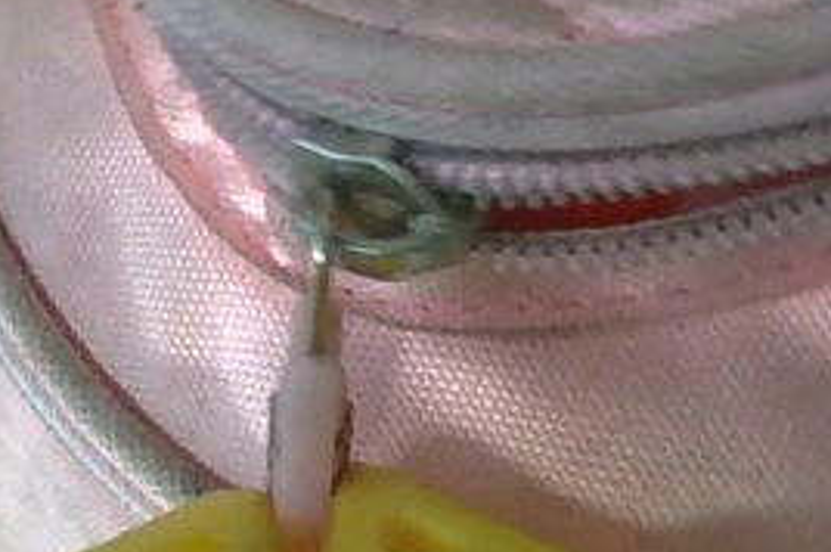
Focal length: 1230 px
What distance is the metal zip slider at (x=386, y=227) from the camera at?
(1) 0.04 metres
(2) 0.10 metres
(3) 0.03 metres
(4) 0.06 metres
2
